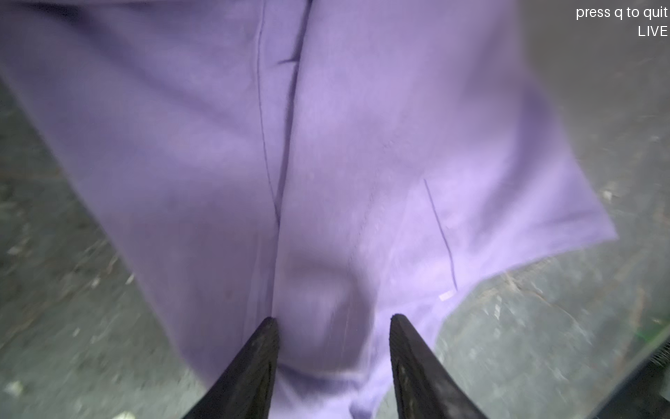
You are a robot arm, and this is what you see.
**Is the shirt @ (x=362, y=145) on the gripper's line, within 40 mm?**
no

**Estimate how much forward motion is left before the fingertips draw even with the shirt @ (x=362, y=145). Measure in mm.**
43 mm

